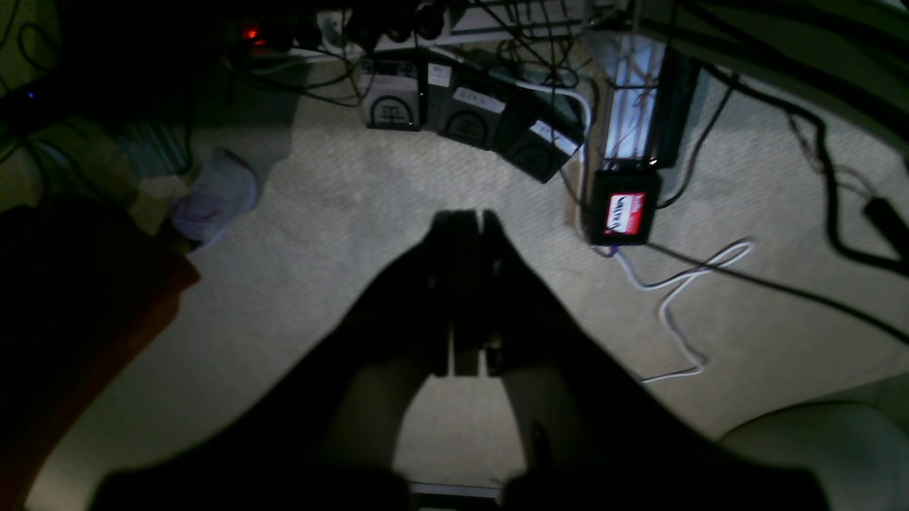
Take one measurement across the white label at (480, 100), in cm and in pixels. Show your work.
Actual size ~ 7.8 cm
Opposite edges: (455, 92), (504, 108)
Size in the image = sqrt((504 - 455)**2 + (108 - 92)**2) = 52 px
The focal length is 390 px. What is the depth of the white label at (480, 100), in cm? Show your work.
Distance from the camera = focal length * actual size / size in the image = 390 * 7.8 / 52 = 58.5 cm
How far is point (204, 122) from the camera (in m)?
0.662
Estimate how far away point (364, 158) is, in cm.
67.7
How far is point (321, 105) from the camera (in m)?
0.632
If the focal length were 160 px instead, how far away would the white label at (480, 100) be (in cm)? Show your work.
Distance from the camera = focal length * actual size / size in the image = 160 * 7.8 / 52 = 24.0 cm
